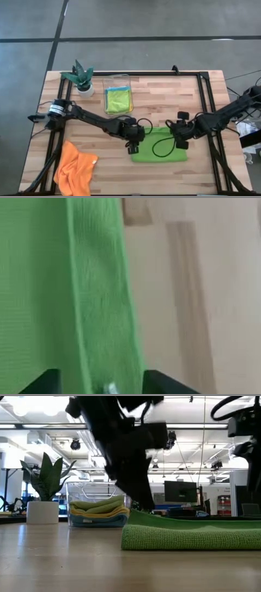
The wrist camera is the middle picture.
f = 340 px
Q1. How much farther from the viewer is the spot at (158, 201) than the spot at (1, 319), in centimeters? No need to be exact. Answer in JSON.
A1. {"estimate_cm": 4}

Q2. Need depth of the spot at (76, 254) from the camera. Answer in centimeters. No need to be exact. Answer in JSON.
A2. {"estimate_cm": 18}

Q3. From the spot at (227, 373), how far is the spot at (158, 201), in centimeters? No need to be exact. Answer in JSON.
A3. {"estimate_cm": 11}

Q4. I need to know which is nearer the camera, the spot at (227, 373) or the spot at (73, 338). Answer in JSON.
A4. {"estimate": "spot at (73, 338)"}

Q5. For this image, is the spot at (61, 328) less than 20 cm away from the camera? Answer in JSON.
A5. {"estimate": true}

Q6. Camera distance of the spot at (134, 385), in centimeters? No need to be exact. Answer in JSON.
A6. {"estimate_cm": 18}

